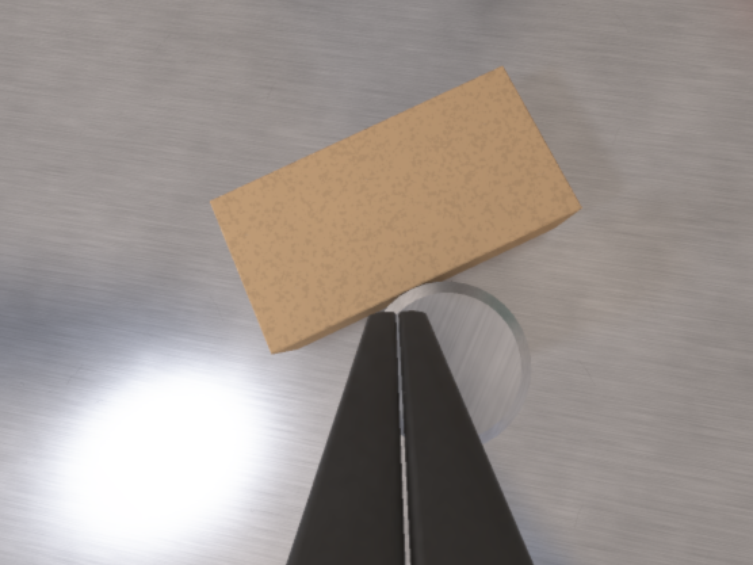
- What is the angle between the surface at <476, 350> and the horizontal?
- ~0°
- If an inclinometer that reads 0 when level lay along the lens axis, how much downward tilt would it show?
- ~82°
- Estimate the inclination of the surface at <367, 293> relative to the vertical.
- ~90°
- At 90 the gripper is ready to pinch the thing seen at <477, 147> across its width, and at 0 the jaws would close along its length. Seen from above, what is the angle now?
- ~22°
